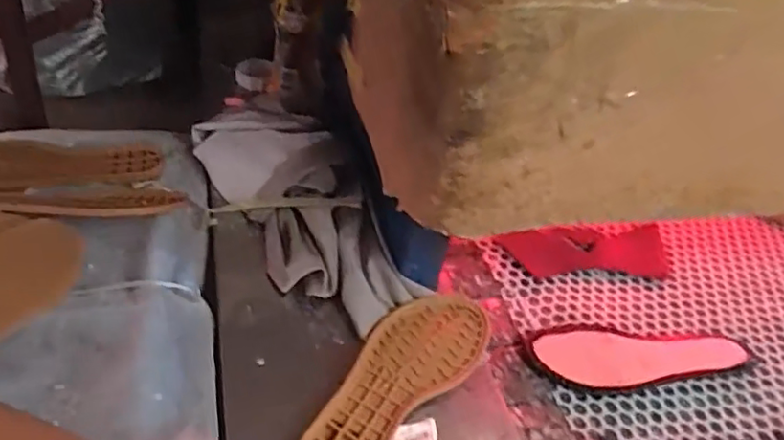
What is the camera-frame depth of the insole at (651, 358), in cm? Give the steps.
Edge pixels: (525, 345), (749, 360)
Actual size across the line of sight ≈ 22.4 cm
Size in the image = sqrt((749 - 525)^2 + (360 - 345)^2) = 225 px
Focal length ≈ 610 px
Depth = focal length * actual size / size in the image = 610 * 22.4 / 225 = 60.7 cm
